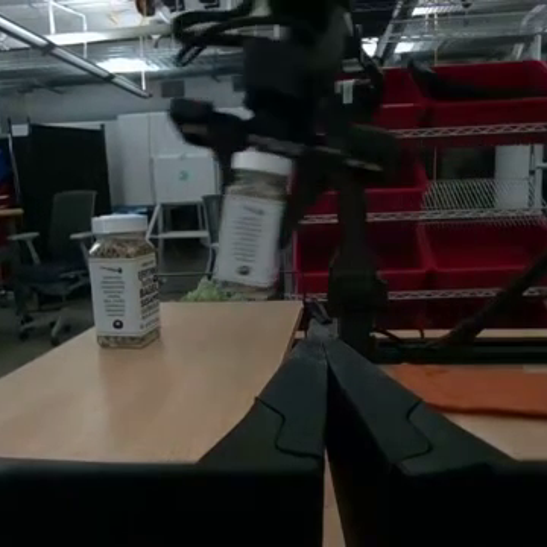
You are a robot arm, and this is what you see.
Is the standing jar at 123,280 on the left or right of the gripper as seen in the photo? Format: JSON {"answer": "left"}
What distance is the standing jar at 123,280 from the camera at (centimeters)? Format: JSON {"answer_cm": 39.3}
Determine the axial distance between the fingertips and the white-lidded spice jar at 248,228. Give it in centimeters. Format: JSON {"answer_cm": 25.6}
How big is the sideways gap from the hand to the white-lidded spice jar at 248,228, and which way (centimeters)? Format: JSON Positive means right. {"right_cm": -3.7}
